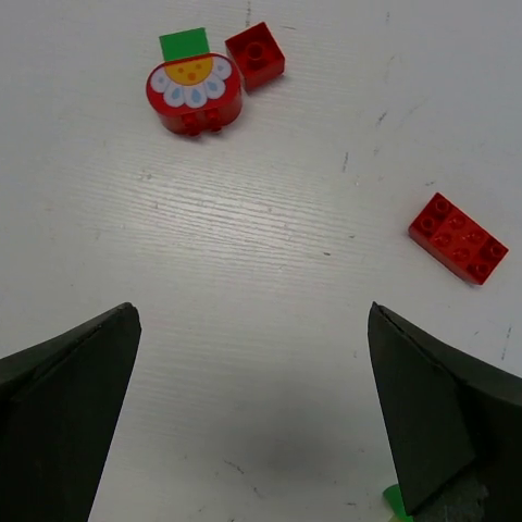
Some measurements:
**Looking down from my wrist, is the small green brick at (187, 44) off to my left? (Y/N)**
Y

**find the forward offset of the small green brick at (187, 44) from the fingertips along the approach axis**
21.5cm

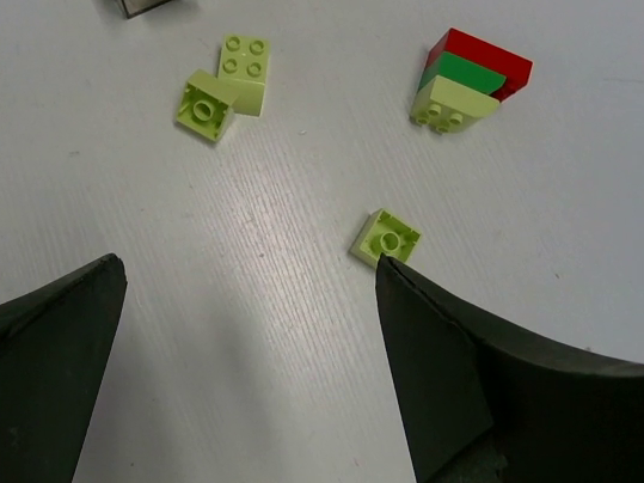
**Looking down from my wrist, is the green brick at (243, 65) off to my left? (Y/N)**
Y

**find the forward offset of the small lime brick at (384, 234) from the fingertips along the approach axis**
9.8cm

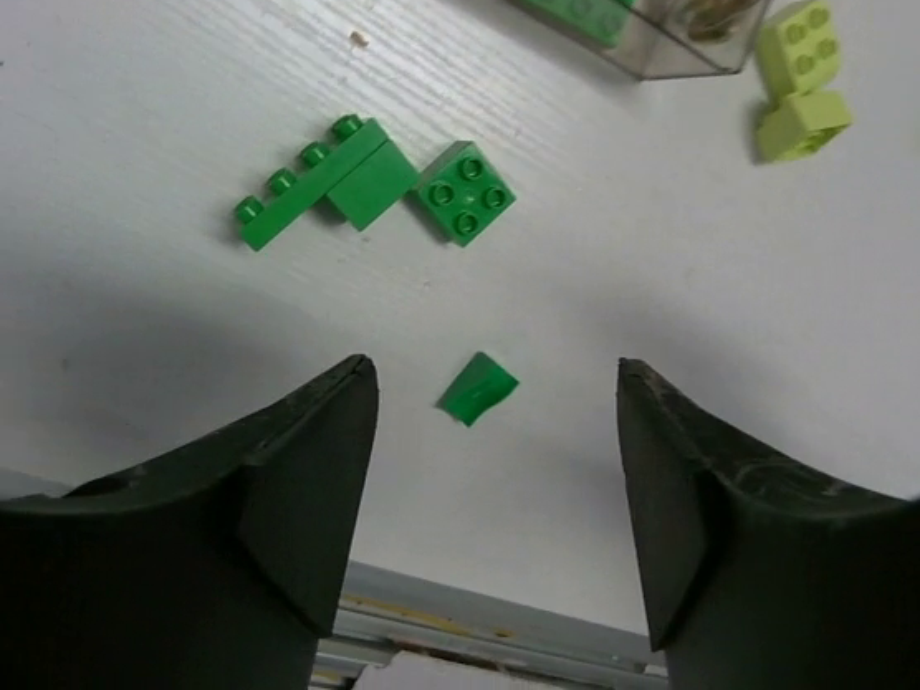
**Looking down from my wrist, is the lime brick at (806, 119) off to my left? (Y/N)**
N

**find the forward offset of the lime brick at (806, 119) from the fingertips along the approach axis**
18.5cm

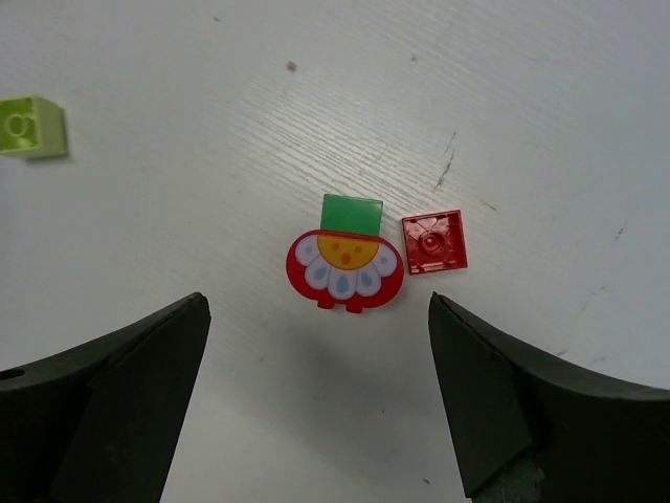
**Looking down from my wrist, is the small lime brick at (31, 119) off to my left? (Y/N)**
Y

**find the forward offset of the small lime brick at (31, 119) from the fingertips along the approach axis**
13.6cm

